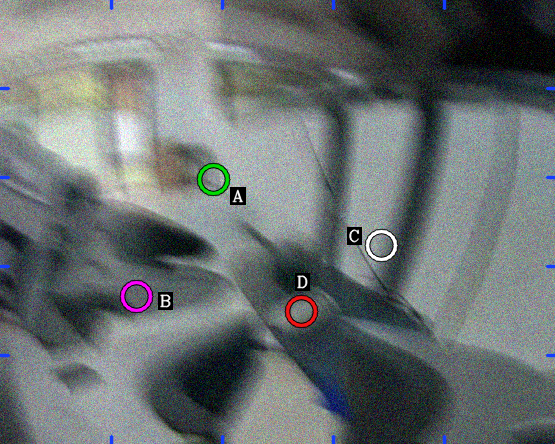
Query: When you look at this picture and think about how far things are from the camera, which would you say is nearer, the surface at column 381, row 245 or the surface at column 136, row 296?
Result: Going with the surface at column 136, row 296.
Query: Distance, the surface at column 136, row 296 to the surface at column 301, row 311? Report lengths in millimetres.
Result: Close to 312 millimetres.
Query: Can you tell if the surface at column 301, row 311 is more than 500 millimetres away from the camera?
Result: no
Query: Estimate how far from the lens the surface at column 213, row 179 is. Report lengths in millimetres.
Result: The surface at column 213, row 179 sits about 2741 millimetres away.
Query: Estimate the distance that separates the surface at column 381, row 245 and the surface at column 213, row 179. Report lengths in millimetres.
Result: Close to 2497 millimetres.
